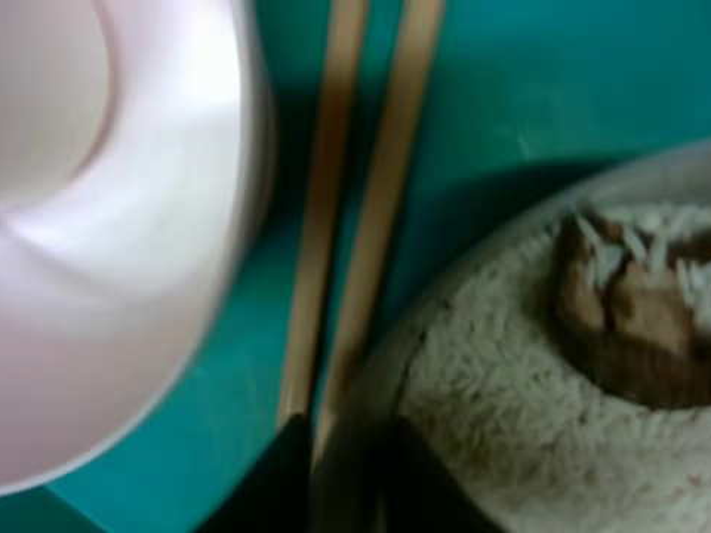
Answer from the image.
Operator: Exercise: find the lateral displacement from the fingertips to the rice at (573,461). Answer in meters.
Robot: right 0.045 m
